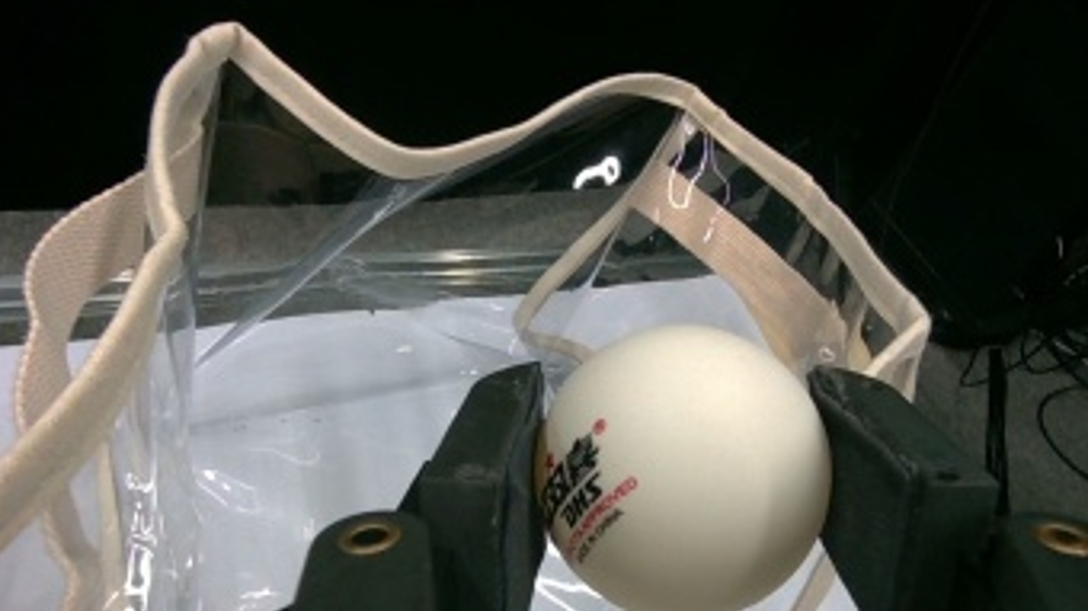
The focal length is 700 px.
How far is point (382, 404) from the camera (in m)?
0.367
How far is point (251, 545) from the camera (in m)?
0.307
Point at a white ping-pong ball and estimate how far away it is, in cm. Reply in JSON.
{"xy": [683, 475], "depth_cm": 8.1}
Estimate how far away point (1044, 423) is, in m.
1.465
